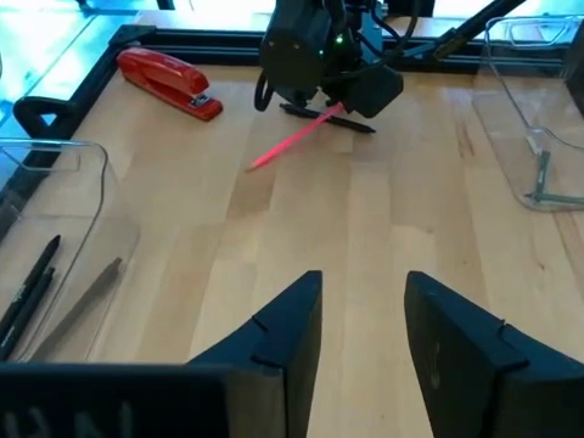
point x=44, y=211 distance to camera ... 488 mm
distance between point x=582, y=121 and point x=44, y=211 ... 721 mm
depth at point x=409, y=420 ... 318 mm
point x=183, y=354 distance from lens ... 370 mm
